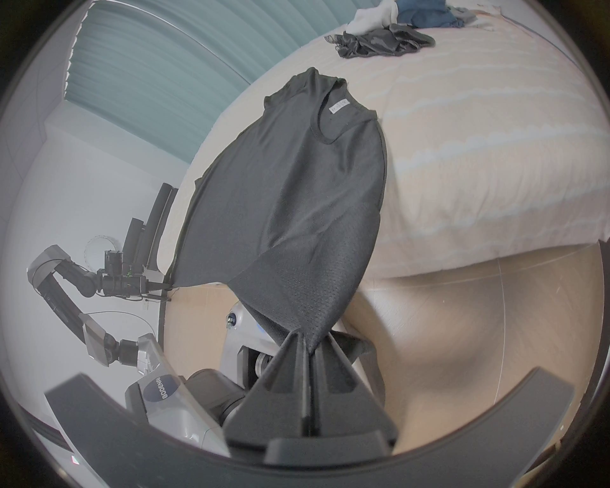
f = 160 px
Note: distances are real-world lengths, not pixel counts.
Query: how far away is the point at 168,327 from the point at 375,159
Use a full sentence.
Result: distance from the point at 375,159 to the point at 168,327 is roughly 266.4 centimeters
Query: How much distance separates the camera from the point at 168,327? Use a full sentence.
Result: The camera sees the point at 168,327 at a depth of 164.3 centimeters.
Query: Which one is deeper in the image, the point at 313,146 or the point at 393,271? Use a full sentence.
Result: Between the point at 393,271 and the point at 313,146, the object deeper in the scene is the point at 393,271.
